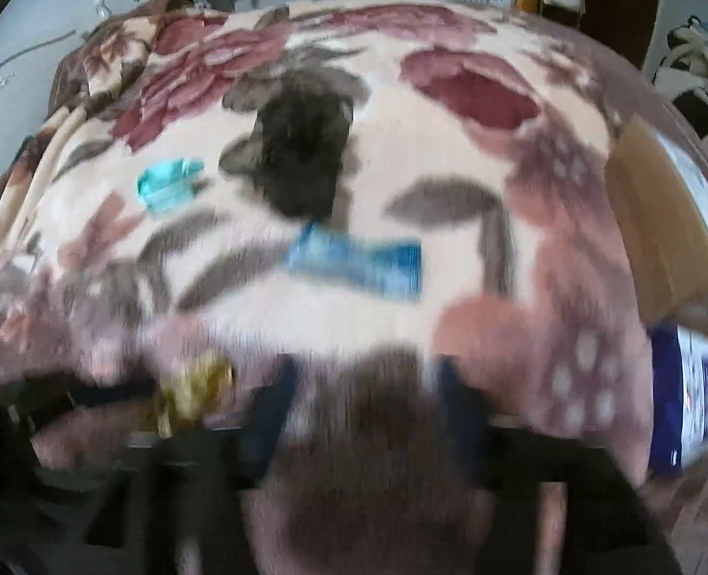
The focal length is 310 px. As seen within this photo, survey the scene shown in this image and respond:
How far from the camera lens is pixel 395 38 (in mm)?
379

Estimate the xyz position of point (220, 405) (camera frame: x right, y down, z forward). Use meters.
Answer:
(-0.077, 0.067, 0.153)

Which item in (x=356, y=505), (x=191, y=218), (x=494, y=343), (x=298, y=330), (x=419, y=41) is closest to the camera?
(x=356, y=505)

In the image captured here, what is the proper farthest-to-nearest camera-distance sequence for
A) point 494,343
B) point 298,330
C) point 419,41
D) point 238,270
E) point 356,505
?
point 419,41 → point 238,270 → point 298,330 → point 494,343 → point 356,505

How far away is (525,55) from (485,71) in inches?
5.10

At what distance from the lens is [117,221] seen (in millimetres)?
258

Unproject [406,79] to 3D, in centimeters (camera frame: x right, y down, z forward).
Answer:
(5.7, -23.4, 28.1)

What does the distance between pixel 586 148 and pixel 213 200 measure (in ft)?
1.155

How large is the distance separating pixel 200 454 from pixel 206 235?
0.172 metres

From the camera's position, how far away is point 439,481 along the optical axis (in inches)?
4.78

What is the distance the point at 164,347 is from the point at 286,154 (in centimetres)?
14.9

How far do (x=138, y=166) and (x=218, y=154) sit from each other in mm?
169

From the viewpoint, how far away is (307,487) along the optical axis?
0.130 meters

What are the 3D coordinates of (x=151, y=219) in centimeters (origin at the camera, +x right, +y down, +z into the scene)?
(-19.5, -6.5, 24.2)

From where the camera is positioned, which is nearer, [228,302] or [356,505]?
[356,505]

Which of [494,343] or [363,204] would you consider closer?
[494,343]

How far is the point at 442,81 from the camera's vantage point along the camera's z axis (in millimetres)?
269

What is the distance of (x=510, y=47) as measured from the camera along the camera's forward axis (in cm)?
32.6

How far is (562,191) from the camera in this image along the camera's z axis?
0.627ft

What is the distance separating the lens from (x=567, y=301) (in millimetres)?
145

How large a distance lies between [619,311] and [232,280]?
25.3 centimetres

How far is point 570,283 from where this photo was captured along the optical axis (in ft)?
0.496

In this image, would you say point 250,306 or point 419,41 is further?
point 419,41
